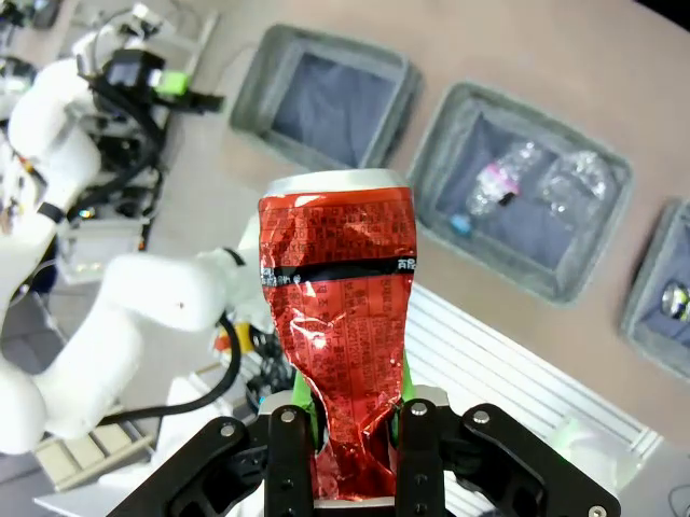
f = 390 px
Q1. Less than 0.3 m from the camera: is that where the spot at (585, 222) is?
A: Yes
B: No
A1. B: No

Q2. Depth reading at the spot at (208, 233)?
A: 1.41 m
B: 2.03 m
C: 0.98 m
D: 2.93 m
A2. B: 2.03 m

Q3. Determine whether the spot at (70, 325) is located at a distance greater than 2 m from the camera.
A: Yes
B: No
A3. A: Yes

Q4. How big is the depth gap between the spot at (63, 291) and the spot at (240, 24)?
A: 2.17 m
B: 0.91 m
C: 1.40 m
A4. B: 0.91 m

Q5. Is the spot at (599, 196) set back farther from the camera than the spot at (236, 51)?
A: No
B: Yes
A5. A: No

